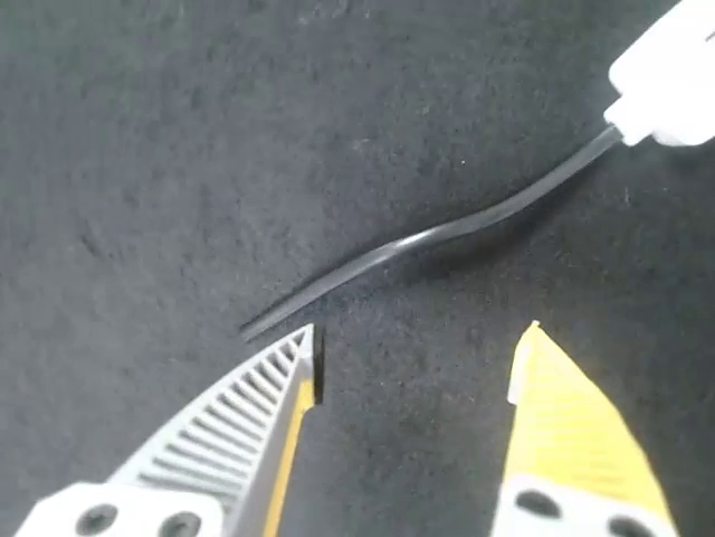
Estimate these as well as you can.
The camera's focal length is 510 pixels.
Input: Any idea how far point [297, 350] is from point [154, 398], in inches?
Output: 3 inches.
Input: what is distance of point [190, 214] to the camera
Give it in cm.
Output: 16 centimeters.
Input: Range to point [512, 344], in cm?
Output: 15 centimeters.
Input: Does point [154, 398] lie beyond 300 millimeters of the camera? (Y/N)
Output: N.
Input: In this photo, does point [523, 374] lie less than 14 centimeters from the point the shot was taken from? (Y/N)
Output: Y.
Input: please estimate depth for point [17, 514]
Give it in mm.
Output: 186 millimeters.
